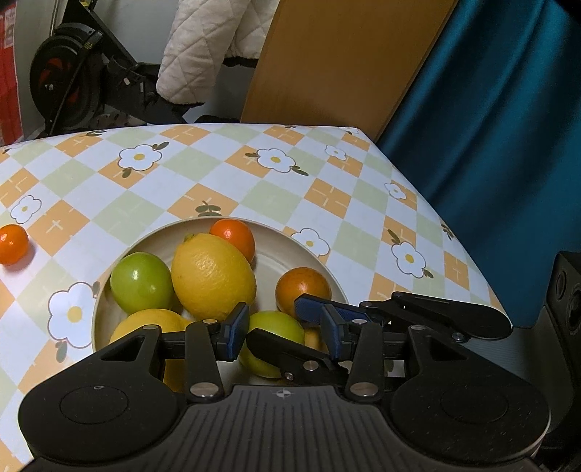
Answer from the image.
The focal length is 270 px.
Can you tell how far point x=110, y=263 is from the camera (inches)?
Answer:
About 7.7 inches.
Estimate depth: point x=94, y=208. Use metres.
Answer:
About 0.220 metres.
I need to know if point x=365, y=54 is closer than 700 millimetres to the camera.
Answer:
Yep.
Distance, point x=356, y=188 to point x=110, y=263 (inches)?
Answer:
About 12.6 inches.
